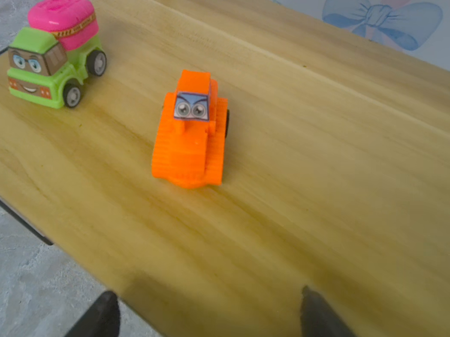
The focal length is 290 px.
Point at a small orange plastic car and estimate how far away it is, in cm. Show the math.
Pixel: (189, 145)
Endpoints: (184, 187), (198, 72)
Size in pixels = √((198 − 184)² + (187 − 72)²) = 116 px
Actual size ≈ 4.4 cm
Depth = focal length × actual size / size in pixels = 290 × 4.4 / 116 = 11.0 cm
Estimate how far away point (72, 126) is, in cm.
14.0
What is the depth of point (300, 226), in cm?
11.7
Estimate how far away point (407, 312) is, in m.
0.102
